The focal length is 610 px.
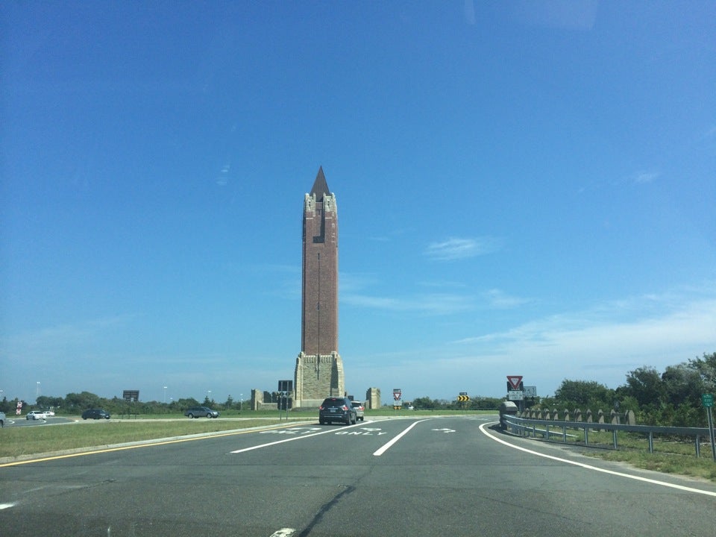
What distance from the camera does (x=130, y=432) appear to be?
86.6ft

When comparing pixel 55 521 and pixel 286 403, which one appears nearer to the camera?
pixel 55 521

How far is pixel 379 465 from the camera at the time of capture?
14156 millimetres

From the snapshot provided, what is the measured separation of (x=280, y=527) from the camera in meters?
7.29

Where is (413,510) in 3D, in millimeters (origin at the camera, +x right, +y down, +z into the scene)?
(775, 3374, 8438)

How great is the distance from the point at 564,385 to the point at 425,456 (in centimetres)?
5935

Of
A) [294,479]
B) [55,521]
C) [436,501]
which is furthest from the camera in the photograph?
[294,479]

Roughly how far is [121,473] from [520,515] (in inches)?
316

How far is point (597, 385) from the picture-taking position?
67.0 meters

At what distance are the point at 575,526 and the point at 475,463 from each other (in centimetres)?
729

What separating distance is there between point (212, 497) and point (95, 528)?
2.29 metres

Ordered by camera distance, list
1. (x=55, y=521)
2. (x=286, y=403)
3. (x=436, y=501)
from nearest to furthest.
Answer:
(x=55, y=521)
(x=436, y=501)
(x=286, y=403)

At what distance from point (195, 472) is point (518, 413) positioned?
2522 centimetres

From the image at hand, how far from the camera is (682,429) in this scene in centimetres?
1527

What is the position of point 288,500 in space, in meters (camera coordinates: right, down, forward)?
(-1.05, 3.48, 9.07)

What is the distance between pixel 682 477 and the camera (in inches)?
486

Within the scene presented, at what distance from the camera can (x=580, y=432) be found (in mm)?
26312

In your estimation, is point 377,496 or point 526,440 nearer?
point 377,496

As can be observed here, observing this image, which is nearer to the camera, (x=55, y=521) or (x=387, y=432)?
(x=55, y=521)

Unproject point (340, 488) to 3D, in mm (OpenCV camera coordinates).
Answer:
(-298, 3753, 10305)

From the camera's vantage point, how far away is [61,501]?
877 centimetres

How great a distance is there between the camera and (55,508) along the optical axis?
326 inches

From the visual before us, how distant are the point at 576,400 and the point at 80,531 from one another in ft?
214
